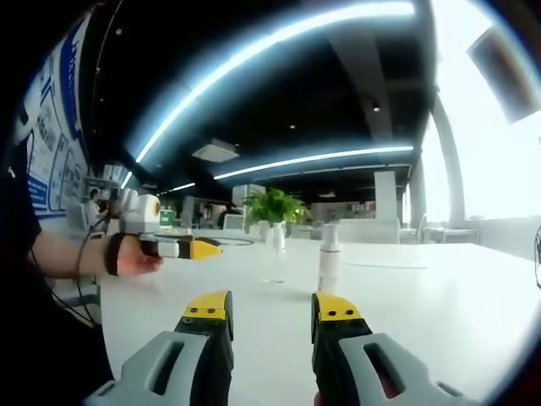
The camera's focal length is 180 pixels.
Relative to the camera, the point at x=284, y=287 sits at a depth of 0.32 m.
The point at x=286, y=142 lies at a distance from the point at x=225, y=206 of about 2.83 m.
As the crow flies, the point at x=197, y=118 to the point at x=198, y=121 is 0.08 m.
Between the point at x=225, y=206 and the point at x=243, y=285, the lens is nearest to the point at x=243, y=285.
